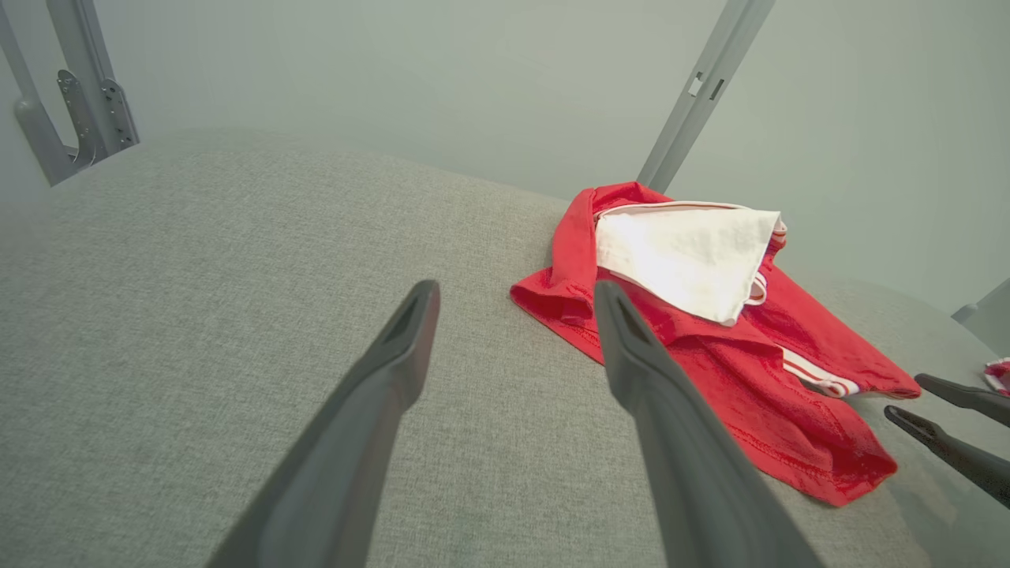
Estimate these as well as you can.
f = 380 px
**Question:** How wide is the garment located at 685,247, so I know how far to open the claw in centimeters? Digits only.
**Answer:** 11.3

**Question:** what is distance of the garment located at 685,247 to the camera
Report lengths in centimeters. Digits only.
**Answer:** 28.8

